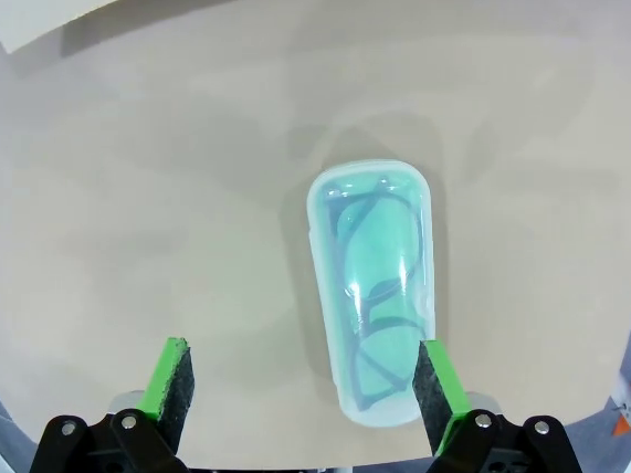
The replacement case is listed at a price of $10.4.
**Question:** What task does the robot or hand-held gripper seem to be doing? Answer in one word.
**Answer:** Grasping

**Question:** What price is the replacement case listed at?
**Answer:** The replacement case is listed at $10.4.

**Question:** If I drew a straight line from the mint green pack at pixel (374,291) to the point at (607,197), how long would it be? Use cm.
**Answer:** approx. 15.7 centimetres

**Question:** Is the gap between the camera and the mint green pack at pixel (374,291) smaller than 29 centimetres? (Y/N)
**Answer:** Y

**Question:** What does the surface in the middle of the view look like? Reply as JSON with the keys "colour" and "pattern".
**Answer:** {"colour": "beige", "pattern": "plain"}

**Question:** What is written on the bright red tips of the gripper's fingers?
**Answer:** The gripper's fingers are edged in bright green, not red, and no writing is visible on them.

